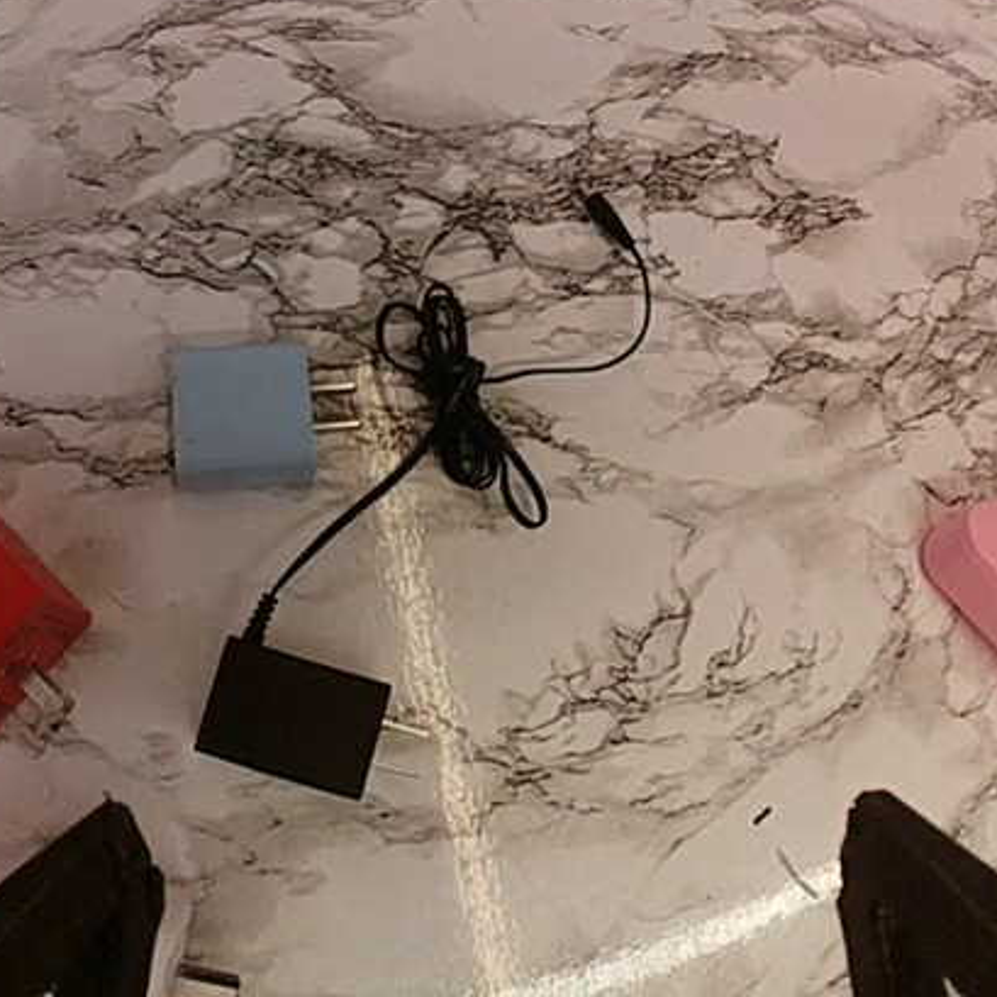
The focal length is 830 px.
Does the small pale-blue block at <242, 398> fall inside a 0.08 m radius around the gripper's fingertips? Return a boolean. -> False
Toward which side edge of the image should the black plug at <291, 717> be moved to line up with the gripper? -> right
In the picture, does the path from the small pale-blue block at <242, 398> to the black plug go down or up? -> down
